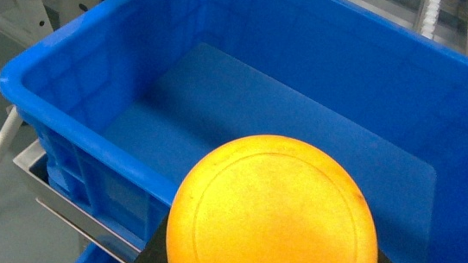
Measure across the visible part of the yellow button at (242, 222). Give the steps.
True span ≈ 4.1 cm
Endpoints: (167, 222), (374, 222)
Span in the image = 374 − 167 = 207 px
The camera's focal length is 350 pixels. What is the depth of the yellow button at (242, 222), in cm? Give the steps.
Distance from the camera = focal length × true span / span in the image = 350 × 4.1 / 207 = 6.9 cm
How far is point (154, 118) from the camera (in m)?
0.426
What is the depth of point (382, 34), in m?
0.371
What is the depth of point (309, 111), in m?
0.474
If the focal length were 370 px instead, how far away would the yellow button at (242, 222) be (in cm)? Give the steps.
Distance from the camera = focal length × true span / span in the image = 370 × 4.1 / 207 = 7.3 cm
